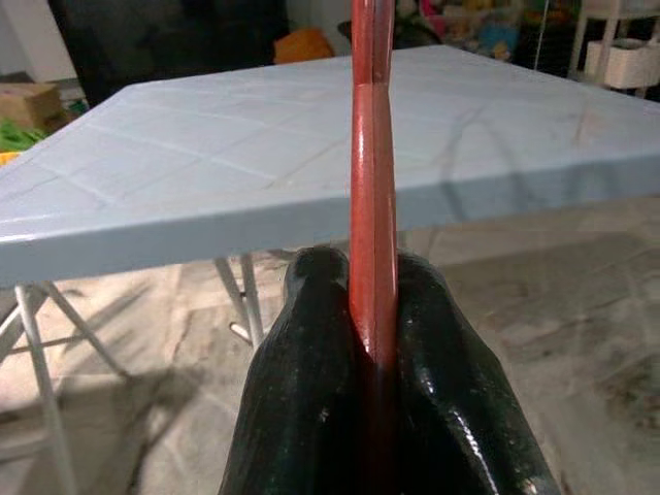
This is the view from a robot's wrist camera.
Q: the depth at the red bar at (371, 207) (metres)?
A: Roughly 0.076m.
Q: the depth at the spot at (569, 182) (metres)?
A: Roughly 0.355m.
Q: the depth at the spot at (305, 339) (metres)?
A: Roughly 0.061m.
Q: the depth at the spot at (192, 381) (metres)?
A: Roughly 1.098m.
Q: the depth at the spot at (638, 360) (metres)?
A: Roughly 1.031m.
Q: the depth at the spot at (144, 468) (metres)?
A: Roughly 0.907m.
